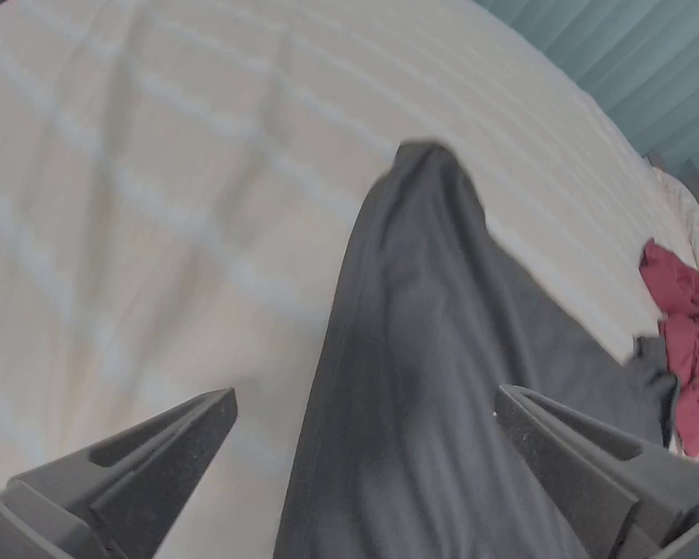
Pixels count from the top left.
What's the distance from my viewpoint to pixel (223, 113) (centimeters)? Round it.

18 cm

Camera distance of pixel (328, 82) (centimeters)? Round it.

23 cm

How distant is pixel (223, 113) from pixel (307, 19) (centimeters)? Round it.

21 cm

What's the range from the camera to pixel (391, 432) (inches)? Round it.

6 in

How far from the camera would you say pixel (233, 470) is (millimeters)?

120 mm

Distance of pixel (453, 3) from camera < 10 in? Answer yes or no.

no

